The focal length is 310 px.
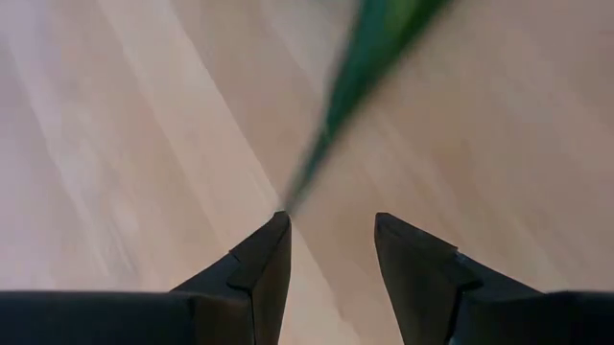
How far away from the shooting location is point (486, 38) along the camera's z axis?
0.138m

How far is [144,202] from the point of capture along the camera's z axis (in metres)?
0.202

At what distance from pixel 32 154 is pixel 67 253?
8.5cm

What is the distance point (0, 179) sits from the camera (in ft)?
0.831

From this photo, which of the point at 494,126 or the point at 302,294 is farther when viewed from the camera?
the point at 302,294

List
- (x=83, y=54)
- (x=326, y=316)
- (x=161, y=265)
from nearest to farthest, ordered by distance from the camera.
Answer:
(x=326, y=316)
(x=161, y=265)
(x=83, y=54)

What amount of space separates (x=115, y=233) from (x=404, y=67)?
0.686 feet

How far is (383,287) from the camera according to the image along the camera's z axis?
0.151 metres

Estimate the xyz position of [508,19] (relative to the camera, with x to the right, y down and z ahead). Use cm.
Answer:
(8.8, -6.9, 13.5)

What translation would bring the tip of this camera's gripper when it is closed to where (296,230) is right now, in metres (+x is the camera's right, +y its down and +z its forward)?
(-0.017, 0.010, 0.057)

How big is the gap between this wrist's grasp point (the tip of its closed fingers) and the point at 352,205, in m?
0.049

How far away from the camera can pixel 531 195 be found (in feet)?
0.432

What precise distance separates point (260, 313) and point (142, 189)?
0.173 meters

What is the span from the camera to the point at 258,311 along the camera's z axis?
61 mm

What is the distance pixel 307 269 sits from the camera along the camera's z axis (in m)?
0.164

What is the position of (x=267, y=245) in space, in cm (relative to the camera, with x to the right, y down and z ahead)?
(-1.0, 1.7, 7.6)

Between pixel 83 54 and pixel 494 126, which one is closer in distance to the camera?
pixel 494 126

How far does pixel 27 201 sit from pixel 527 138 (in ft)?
1.103

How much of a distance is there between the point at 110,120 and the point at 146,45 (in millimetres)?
57

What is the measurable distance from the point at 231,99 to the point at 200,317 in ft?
0.530

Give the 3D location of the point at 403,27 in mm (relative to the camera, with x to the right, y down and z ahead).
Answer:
(42, -67, 140)

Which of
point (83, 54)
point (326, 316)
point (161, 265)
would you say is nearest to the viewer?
point (326, 316)

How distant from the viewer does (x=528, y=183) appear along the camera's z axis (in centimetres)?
13.2

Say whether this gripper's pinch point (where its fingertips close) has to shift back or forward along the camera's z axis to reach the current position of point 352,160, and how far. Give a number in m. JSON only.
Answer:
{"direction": "forward", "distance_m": 0.048}

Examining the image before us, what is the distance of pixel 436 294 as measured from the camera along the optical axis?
70 mm

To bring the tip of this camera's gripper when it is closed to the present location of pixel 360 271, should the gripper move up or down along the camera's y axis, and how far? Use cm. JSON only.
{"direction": "down", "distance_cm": 2.9}

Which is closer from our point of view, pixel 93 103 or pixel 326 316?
pixel 326 316
